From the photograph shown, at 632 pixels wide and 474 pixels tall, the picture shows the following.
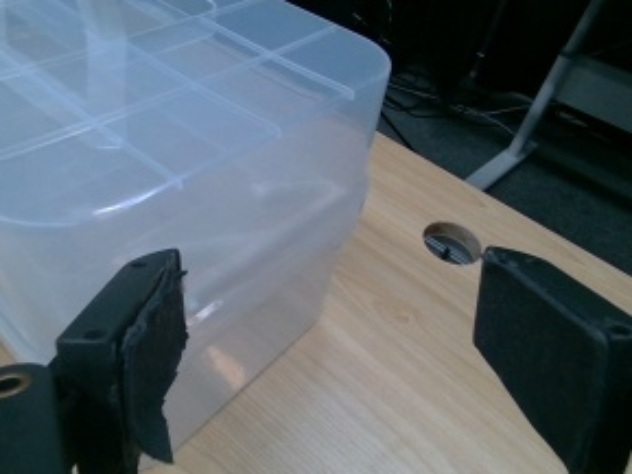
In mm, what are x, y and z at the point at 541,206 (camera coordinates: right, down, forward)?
(708, -96, 1539)

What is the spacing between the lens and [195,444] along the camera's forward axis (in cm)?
25.6

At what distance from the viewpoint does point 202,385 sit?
0.239 metres

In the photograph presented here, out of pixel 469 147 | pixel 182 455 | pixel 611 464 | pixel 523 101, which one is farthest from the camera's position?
pixel 523 101

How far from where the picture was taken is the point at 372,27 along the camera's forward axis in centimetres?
181.3

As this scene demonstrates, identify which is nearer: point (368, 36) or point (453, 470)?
point (453, 470)

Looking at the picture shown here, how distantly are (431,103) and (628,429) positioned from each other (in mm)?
1963

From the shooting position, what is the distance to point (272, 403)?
0.280 meters

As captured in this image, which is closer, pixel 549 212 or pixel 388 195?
pixel 388 195

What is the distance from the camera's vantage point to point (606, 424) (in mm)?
71

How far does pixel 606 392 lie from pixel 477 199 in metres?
0.398

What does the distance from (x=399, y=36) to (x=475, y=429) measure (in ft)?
6.277

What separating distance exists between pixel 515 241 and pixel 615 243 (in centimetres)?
127.2

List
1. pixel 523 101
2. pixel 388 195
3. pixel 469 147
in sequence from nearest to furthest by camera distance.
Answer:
pixel 388 195, pixel 469 147, pixel 523 101

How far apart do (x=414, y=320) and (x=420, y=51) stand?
77.61 inches

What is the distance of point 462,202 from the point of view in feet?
1.454

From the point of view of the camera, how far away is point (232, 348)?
0.805ft

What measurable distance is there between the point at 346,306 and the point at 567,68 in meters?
1.456

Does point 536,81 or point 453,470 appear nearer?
point 453,470

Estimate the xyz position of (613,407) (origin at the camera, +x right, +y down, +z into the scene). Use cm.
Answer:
(4.3, 2.5, 7.0)

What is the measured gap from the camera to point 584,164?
68.79 inches

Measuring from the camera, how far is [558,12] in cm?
169.5

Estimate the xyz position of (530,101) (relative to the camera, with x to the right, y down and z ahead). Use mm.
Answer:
(852, -541, 1948)
